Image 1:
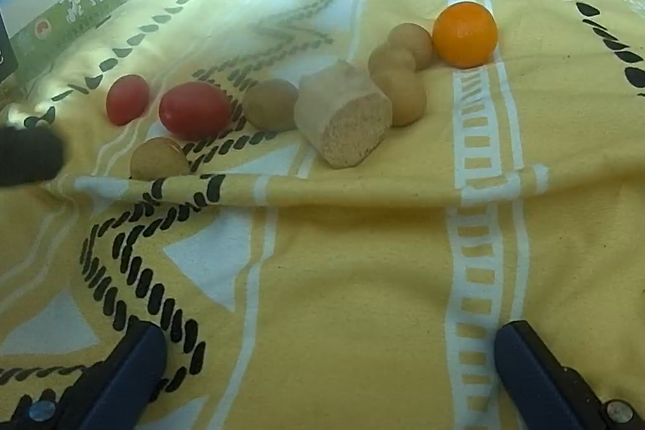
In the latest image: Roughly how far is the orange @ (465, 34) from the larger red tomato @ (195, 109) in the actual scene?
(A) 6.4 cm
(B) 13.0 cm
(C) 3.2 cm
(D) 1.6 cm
(B)
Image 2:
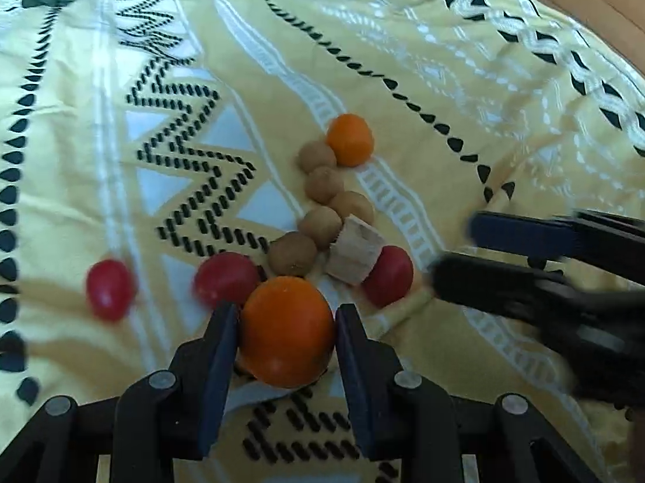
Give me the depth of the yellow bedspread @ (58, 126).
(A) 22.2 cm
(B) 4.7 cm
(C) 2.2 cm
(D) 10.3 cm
(A)
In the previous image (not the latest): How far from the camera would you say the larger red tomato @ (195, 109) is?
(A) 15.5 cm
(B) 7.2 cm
(A)
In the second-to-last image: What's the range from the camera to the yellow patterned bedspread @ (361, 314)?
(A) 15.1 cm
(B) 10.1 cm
(B)
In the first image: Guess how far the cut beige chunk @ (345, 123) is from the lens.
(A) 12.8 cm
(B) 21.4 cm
(A)
